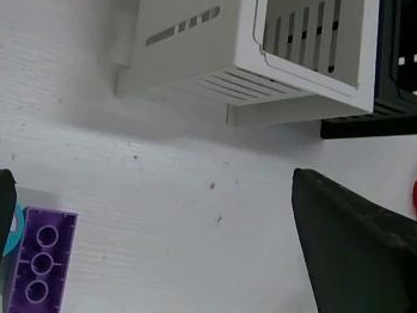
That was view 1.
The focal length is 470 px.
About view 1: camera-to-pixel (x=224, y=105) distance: 15 in
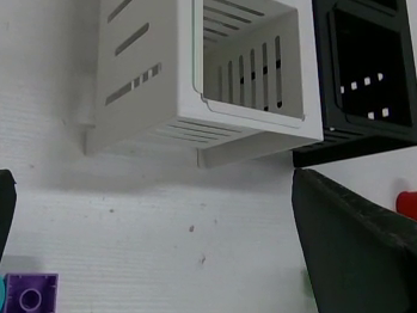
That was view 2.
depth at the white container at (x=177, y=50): 10 in
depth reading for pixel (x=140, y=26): 11 in
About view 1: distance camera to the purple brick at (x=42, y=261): 11 in
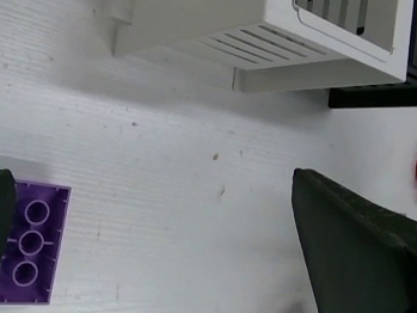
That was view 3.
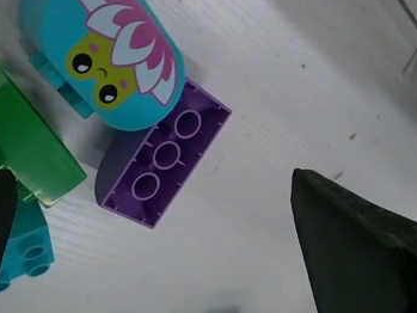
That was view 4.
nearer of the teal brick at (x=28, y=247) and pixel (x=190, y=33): The teal brick at (x=28, y=247)
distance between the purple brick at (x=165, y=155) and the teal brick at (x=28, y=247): 3 in
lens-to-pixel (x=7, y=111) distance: 6 in
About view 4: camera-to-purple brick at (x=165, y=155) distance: 8 in
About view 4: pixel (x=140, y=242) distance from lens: 9 in
